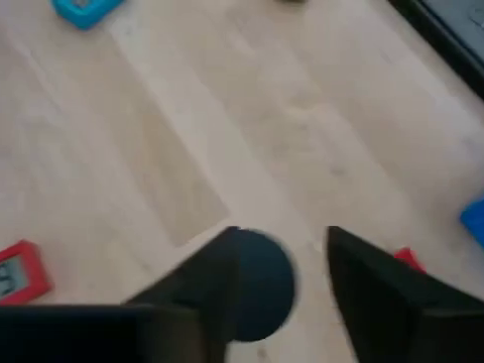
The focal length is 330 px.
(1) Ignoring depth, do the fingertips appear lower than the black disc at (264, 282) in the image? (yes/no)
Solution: no
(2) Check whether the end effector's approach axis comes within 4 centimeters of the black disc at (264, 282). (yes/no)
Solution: yes
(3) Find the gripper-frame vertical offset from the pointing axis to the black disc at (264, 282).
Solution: down: 2.9 centimeters
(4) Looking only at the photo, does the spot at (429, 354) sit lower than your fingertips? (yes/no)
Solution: yes
